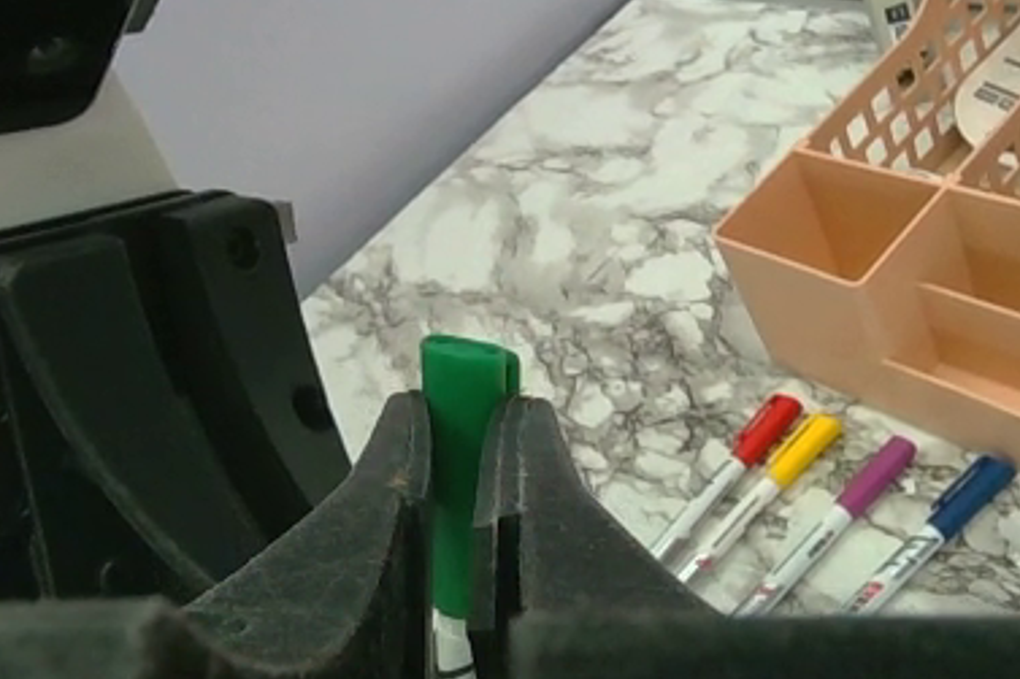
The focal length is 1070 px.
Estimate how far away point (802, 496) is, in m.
0.469
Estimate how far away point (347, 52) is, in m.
0.777
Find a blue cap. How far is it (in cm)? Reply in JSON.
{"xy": [988, 474], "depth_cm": 42.4}
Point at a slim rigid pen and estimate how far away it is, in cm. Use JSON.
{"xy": [815, 439], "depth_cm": 47.5}
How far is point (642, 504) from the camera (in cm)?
50.5
